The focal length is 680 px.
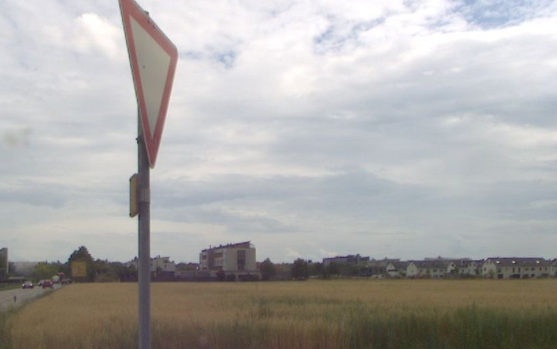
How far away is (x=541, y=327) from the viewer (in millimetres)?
15570

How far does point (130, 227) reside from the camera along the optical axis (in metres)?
3.20

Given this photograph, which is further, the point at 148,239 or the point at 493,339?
the point at 493,339

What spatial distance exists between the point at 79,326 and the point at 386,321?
21.3ft

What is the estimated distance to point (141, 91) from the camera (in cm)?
331

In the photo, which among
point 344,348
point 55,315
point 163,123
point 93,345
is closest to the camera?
point 163,123

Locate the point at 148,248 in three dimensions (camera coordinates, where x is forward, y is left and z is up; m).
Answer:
(3.31, 0.65, -0.35)

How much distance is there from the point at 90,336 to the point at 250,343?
3.21 meters

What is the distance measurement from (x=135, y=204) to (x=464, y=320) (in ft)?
46.5

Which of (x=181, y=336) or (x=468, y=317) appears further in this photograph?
(x=468, y=317)

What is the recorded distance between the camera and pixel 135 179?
3.36 metres

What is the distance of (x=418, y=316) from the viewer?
1490 centimetres

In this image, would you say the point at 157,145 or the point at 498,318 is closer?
the point at 157,145

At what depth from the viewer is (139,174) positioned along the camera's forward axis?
3320mm

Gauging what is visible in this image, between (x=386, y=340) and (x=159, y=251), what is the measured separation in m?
12.0

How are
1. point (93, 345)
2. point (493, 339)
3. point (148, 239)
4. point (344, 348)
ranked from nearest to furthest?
point (148, 239), point (93, 345), point (344, 348), point (493, 339)

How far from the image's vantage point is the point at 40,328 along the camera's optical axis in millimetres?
13402

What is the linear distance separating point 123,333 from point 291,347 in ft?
10.8

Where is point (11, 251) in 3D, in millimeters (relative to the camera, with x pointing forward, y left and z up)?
(15249, 6287, -1668)

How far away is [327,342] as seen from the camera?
45.0ft

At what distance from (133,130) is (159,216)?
50cm

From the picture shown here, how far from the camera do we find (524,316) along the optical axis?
15.5 m

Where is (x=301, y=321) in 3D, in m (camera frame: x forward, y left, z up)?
(14.02, -0.46, -2.92)
